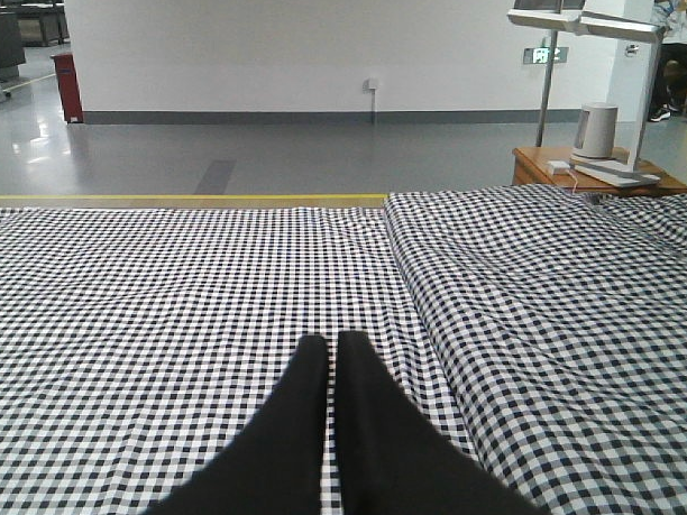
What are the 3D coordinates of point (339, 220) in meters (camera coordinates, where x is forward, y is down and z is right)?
(1.391, -0.092, -0.010)

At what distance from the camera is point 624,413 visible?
657mm

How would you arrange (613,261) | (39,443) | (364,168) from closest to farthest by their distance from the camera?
(39,443)
(613,261)
(364,168)

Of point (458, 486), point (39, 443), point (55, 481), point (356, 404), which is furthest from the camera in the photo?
point (39, 443)

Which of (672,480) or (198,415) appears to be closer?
(672,480)

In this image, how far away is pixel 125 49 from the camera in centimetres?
414.3

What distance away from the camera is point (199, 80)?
425.8cm

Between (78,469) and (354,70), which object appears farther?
(354,70)

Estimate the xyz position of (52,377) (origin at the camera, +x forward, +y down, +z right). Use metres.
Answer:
(0.836, 0.178, -0.434)

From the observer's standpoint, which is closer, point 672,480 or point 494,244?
point 672,480

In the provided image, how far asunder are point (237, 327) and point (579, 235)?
2.239 feet

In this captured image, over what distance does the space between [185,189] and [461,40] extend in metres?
2.458

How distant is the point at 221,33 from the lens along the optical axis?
4111 mm

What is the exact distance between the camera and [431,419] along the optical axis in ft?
2.486

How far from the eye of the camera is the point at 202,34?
4110 mm

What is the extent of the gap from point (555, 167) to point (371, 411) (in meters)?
1.791

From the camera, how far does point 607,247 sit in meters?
1.052

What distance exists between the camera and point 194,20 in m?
4.067

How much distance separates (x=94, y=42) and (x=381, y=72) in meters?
2.176

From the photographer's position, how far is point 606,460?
0.594m

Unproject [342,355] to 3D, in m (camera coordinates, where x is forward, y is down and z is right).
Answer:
(0.146, 0.025, 0.000)

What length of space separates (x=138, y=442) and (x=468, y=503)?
736mm

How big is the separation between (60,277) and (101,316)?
21.1 centimetres
